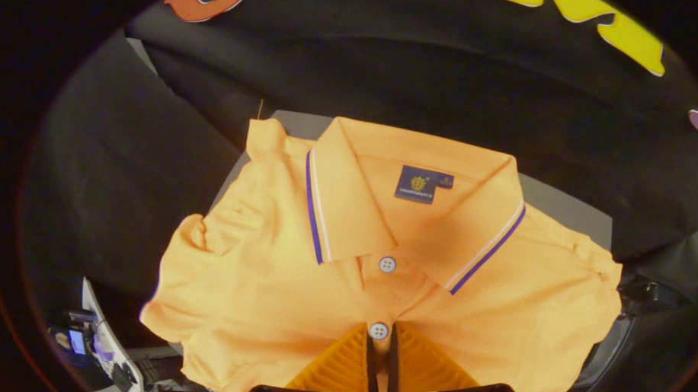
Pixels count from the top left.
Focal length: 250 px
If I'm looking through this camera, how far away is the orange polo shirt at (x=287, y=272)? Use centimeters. Roughly 15.4 centimeters.
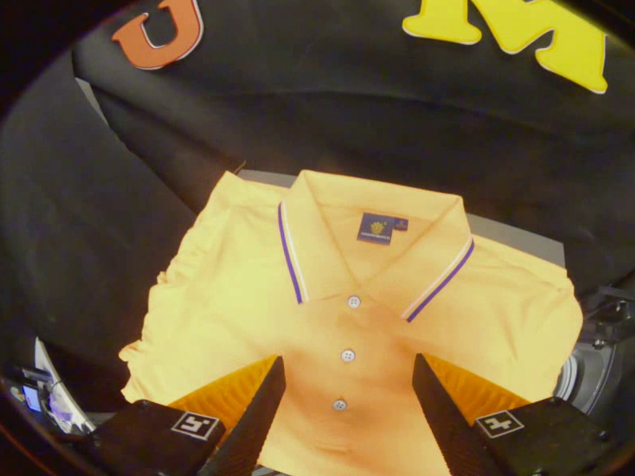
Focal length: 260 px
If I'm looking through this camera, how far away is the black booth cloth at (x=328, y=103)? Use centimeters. Roughly 49.9 centimeters.
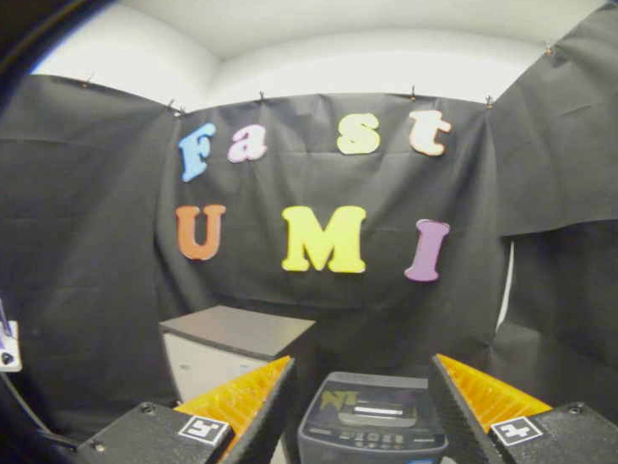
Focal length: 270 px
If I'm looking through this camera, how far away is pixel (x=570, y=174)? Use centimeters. Roughly 47.4 centimeters.
